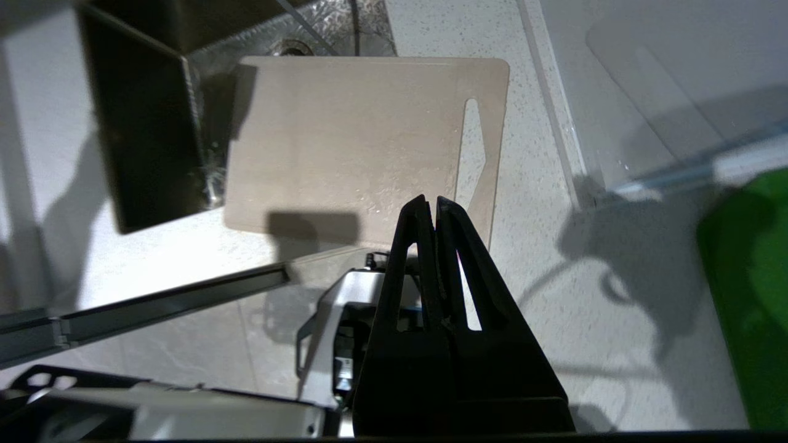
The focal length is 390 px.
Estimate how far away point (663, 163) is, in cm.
42.0
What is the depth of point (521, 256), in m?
0.481
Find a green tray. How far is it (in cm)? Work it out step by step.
Pixel: (742, 231)
Opposite edges: (742, 188), (742, 400)
Span in the image = 400 − 188 = 212 px
Real span ≈ 22.7 cm
Distance = focal length × real span ÷ span in the image = 390 × 22.7 ÷ 212 = 41.8 cm
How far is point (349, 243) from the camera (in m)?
0.512
